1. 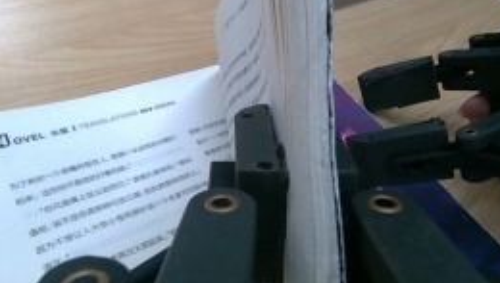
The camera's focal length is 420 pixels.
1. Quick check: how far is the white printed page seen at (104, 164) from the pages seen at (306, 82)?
My estimate is 12 centimeters.
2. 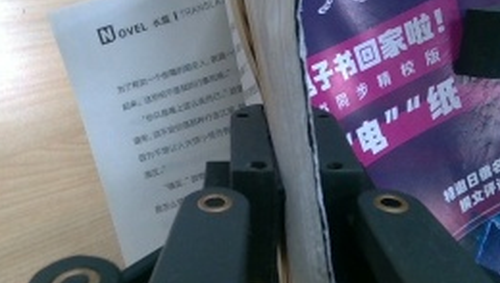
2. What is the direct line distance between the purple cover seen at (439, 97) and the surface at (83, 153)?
~19 centimeters
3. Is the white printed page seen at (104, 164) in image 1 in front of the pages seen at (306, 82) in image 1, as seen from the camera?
no
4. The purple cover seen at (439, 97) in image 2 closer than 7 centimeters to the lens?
no
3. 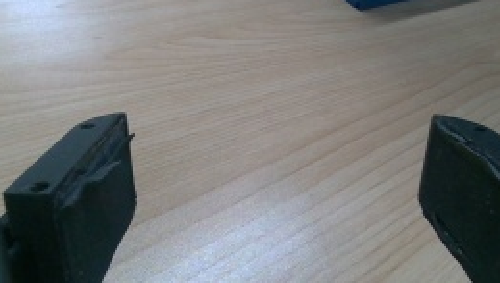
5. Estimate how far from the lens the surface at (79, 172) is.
8 centimeters, roughly.
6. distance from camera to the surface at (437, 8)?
Maybe 37 centimeters.
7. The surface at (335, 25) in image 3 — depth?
The depth is 31 centimeters.
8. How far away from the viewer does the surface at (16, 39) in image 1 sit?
Somewhere near 21 centimeters.
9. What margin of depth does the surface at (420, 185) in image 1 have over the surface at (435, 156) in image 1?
The surface at (420, 185) in image 1 sits 4 centimeters further back.
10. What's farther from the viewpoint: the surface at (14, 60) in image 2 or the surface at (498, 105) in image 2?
It would be the surface at (14, 60) in image 2.
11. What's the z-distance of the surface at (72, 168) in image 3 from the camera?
Estimated at 8 centimeters.
